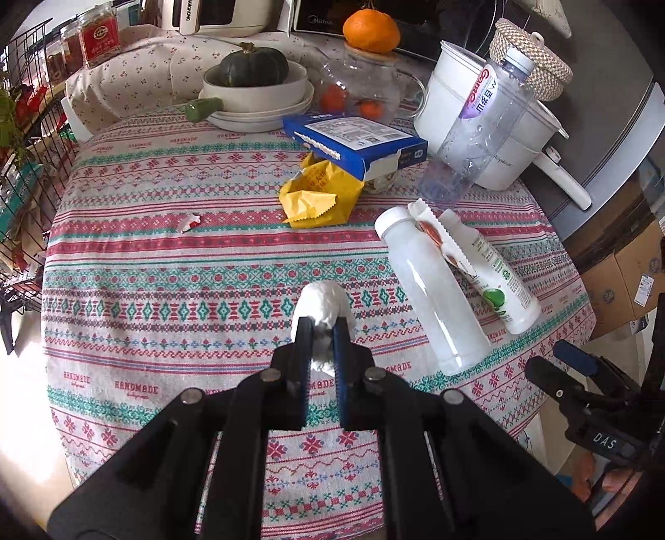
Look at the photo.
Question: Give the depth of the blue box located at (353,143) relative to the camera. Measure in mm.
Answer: 215 mm

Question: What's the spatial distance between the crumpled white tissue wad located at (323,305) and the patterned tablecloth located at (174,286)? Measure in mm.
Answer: 151 mm

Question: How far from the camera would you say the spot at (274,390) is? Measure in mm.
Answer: 71 mm

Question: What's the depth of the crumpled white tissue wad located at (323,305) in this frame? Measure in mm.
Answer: 118 mm

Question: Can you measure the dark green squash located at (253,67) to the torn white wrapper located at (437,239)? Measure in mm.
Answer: 300 mm

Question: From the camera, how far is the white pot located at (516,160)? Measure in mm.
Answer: 271 mm

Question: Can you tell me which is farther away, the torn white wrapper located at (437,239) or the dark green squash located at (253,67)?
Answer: the dark green squash

